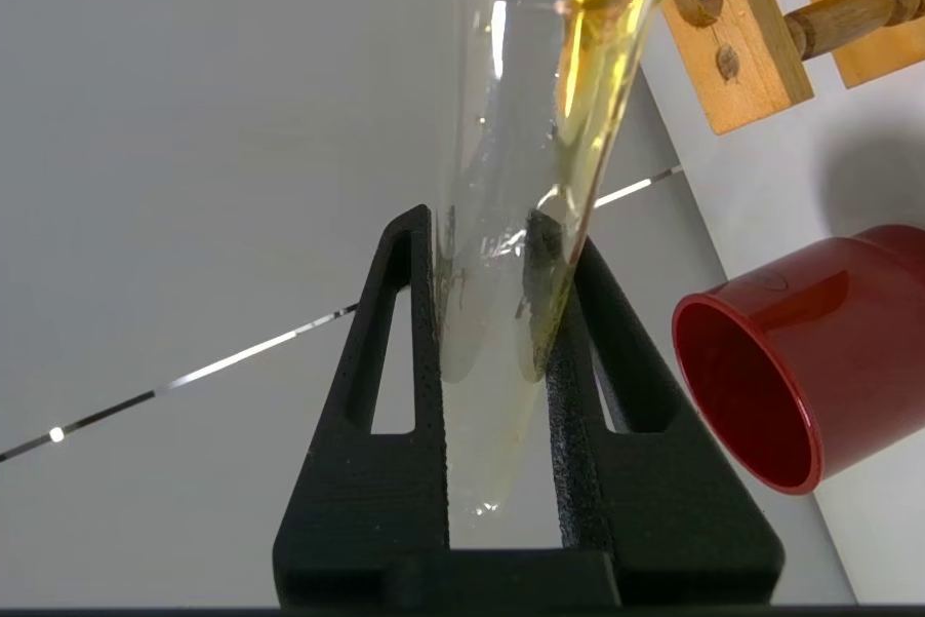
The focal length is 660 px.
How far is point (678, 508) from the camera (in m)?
0.071
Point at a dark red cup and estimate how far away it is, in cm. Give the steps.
Location: (838, 346)
Opposite edges: (793, 252), (897, 440)
Size in pixels = sqrt((897 - 793)^2 + (440 - 252)^2) = 215 px
Physical size: about 7.4 cm
Distance = focal length * physical size / size in pixels = 660 * 7.4 / 215 = 22.7 cm
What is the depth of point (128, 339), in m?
0.368
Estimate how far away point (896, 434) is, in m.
0.234
